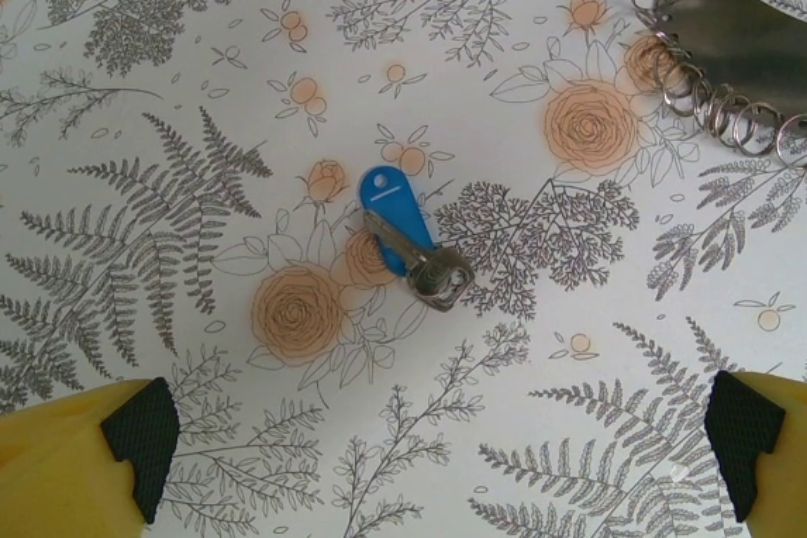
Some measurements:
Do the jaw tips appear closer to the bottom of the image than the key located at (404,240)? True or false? true
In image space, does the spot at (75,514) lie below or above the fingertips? below
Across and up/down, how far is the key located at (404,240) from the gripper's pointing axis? left 0.013 m; down 0.041 m
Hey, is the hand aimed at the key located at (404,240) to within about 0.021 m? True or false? false
